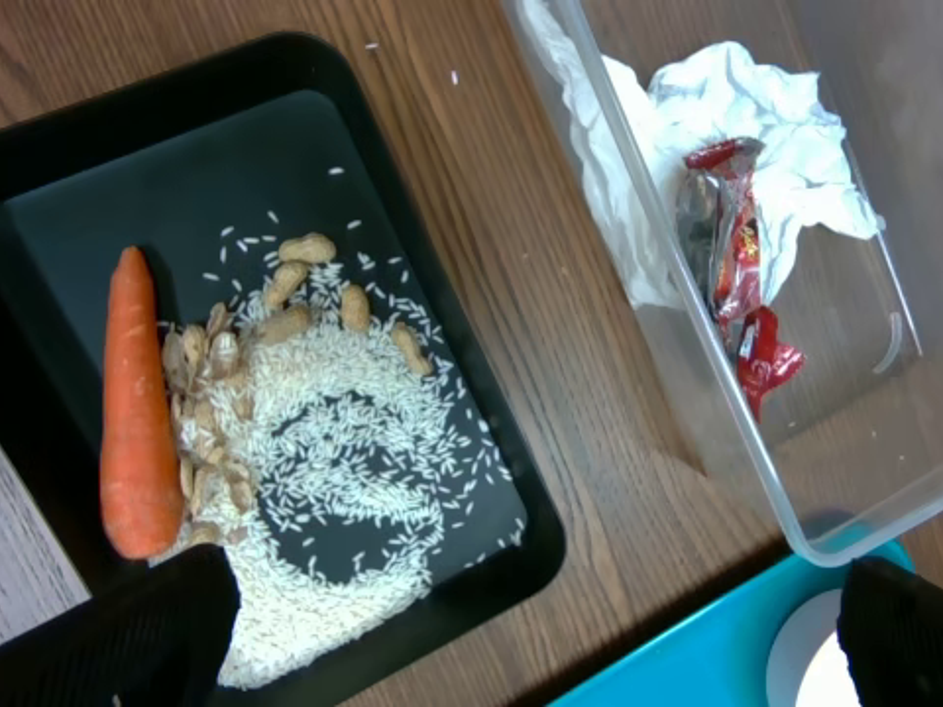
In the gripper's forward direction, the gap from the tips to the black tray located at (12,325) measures 7 in.
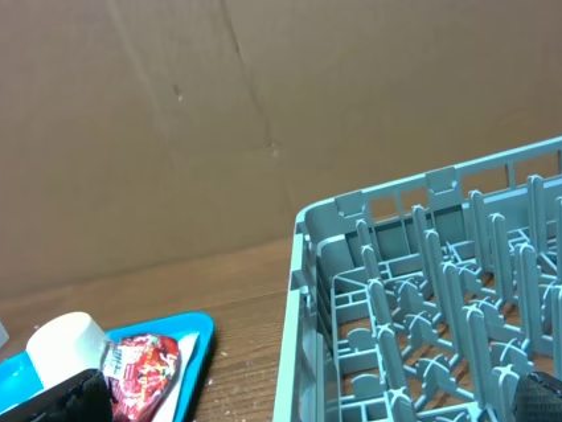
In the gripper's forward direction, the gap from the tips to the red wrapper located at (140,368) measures 9 in.
